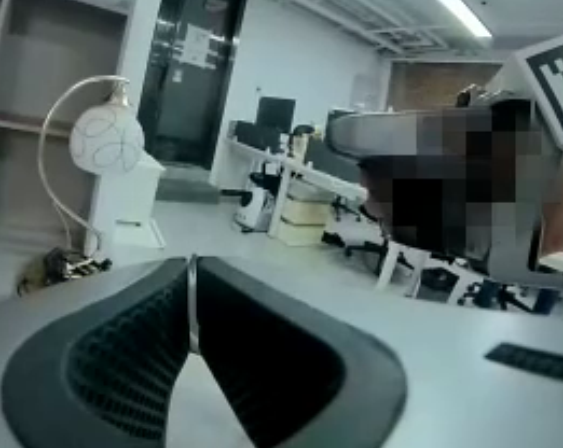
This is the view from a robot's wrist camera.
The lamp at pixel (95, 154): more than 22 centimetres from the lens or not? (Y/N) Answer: Y
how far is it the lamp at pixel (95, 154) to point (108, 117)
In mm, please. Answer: My estimate is 68 millimetres.
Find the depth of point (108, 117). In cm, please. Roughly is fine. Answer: I'd say 48 centimetres.
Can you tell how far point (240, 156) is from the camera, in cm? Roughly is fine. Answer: Somewhere near 402 centimetres.
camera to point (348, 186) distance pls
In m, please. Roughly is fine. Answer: 2.65 metres or so.
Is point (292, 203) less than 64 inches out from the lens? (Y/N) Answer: N
